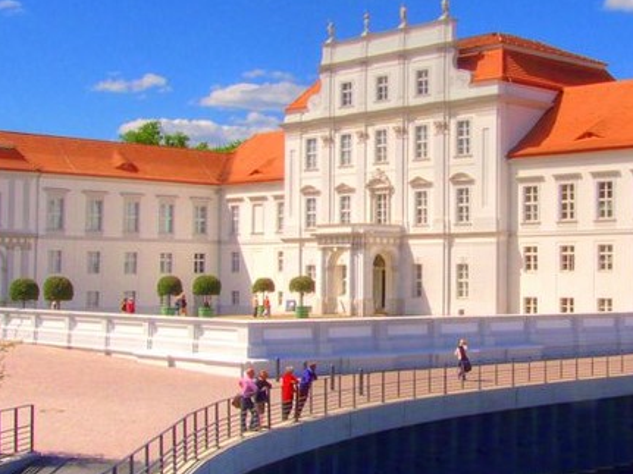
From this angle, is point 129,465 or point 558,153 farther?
point 558,153

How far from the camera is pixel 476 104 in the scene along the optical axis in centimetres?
6458

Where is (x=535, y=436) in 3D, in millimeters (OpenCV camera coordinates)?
(6494, 5949, 37301)

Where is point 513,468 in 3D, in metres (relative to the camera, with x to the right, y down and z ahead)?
(5.70, 6.75, 36.47)

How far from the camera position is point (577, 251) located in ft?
199

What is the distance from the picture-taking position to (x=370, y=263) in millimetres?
67100

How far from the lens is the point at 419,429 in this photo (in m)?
33.2

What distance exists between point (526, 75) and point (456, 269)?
10927 mm

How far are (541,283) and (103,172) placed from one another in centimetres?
3155

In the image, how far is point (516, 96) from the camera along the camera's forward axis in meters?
64.5

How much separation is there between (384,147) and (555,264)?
13.0 meters

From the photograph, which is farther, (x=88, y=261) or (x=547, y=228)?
(x=88, y=261)

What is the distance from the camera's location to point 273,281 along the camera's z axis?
79.4 metres

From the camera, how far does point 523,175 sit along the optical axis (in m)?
63.3

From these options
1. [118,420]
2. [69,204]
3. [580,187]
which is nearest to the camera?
[118,420]

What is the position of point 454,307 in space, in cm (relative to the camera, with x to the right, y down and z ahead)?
(708, 362, 6489)

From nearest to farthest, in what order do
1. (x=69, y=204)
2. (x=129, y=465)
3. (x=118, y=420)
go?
(x=129, y=465) < (x=118, y=420) < (x=69, y=204)

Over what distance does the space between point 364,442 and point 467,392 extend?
474cm

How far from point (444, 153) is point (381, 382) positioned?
31.0 meters

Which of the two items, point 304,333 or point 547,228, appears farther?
point 547,228

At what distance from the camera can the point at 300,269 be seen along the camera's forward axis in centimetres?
7256

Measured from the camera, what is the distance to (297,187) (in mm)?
75102

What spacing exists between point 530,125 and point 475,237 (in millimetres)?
6706
